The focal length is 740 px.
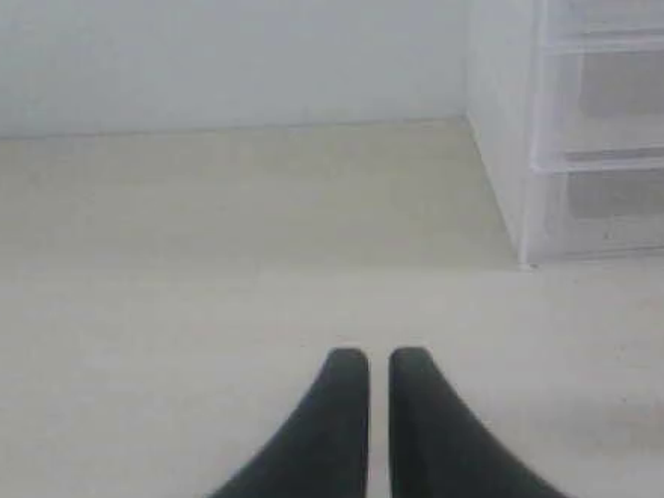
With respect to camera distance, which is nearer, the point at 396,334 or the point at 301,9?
the point at 396,334

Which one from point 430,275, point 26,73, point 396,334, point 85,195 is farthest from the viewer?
point 26,73

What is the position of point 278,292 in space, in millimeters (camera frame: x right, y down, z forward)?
(-34, 27, 472)

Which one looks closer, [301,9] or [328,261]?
[328,261]

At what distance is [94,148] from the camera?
0.68 m

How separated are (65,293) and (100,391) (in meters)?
0.10

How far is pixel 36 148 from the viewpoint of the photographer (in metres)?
0.68

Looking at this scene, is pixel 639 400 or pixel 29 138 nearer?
pixel 639 400

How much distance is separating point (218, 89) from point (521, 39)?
0.32 m

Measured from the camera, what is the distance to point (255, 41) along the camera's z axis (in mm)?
645

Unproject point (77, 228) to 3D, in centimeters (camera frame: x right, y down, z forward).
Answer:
(-18.4, -1.5, 55.7)

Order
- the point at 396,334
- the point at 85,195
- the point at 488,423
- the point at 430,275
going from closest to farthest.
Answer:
the point at 488,423 → the point at 396,334 → the point at 430,275 → the point at 85,195

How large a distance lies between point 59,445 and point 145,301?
117mm

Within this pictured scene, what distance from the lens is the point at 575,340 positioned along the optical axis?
0.41 m

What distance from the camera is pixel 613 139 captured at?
42.7 centimetres

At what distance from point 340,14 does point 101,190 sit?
24.4 centimetres

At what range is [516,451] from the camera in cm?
34.8

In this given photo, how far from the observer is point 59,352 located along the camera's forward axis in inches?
17.23

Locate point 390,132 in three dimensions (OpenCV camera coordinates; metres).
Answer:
(0.053, -0.106, 0.666)

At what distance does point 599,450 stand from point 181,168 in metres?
0.41

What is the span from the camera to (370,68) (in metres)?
0.66

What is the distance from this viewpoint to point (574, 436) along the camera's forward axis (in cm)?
35.3

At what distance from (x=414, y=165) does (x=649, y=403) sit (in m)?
0.30
